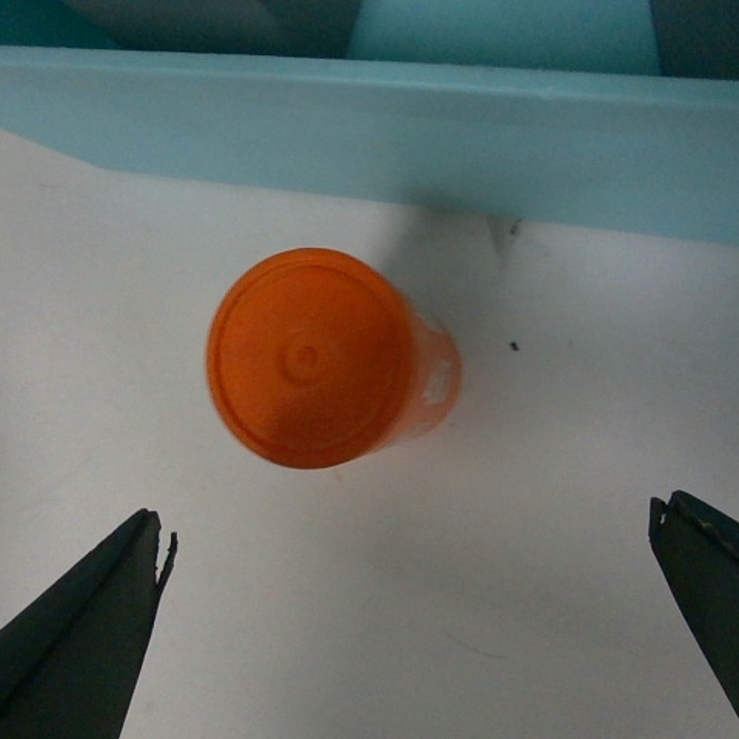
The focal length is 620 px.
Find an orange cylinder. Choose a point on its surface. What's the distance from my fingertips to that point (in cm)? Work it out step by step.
Where the fingertips would meet: pixel (382, 514), depth ≈ 10.0 cm
Orange cylinder: pixel (327, 370), depth ≈ 13.0 cm
Forward = object depth - fingertip depth = 13.0 - 10.0 = 3.0 cm
Right of the fingertips ≈ -0.9 cm
Down from the fingertips ≈ -2.4 cm
Total distance = sqrt(forward^2 + right^2 + down^2) = sqrt(3.0^2 + (-0.9)^2 + (-2.4)^2) = 3.9 cm
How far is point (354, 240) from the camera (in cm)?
21.0
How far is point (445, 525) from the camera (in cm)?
20.0
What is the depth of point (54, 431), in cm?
24.0
